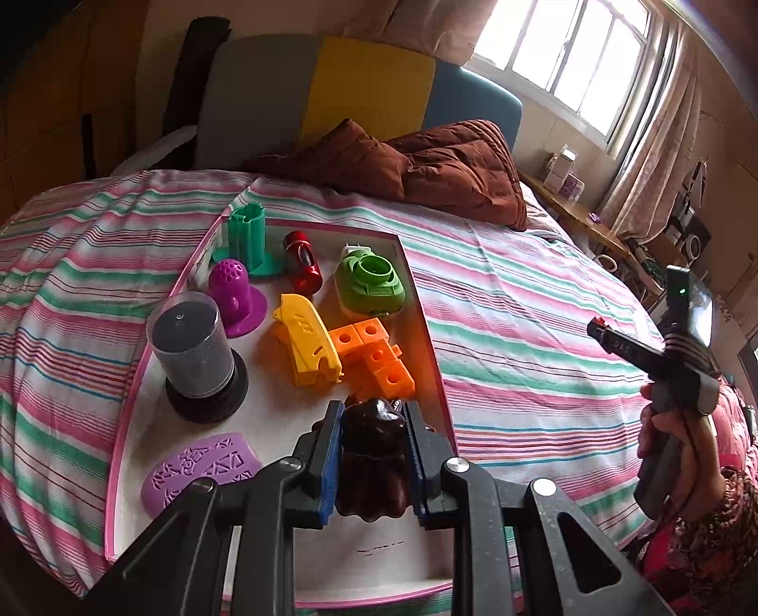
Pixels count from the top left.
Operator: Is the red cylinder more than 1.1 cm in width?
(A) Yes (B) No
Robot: (A)
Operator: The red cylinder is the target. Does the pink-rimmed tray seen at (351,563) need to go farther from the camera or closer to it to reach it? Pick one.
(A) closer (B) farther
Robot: (B)
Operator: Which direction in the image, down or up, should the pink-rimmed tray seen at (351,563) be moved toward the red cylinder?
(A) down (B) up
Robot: (B)
